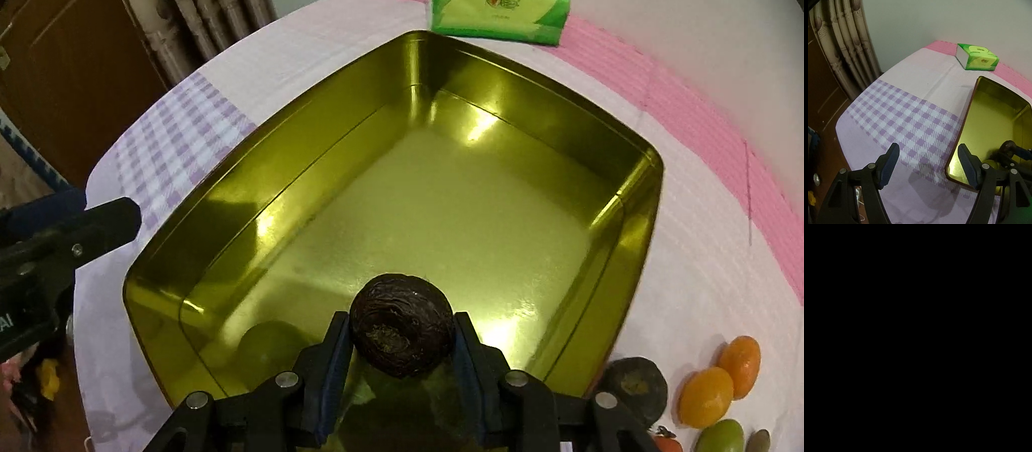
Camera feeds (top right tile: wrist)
Tell me which of the surface at (969, 51) and the surface at (929, 34) is more distant from the lens.
Answer: the surface at (929, 34)
Tell me which of the surface at (990, 41) and the checked cloth at (901, 118) is more distant from the lens.
Answer: the surface at (990, 41)
Tell me which of the surface at (932, 85) and the surface at (950, 159) is more distant from the lens.
Answer: the surface at (932, 85)
Tell me which of the surface at (955, 60) and the surface at (918, 193) is more distant from the lens.
Answer: the surface at (955, 60)
Q: distance between the checked cloth at (901, 118) and the surface at (969, 51)? In centimeters, please. No need to be exact.
Answer: 28 centimeters
From the surface at (929, 34), how far is the surface at (955, 60)? In centimeters, please. No need to be exact.
Answer: 28 centimeters
Quick check: how far is the surface at (918, 193) from the surface at (990, 41)? In centimeters, please. No need to be exact.
Answer: 57 centimeters
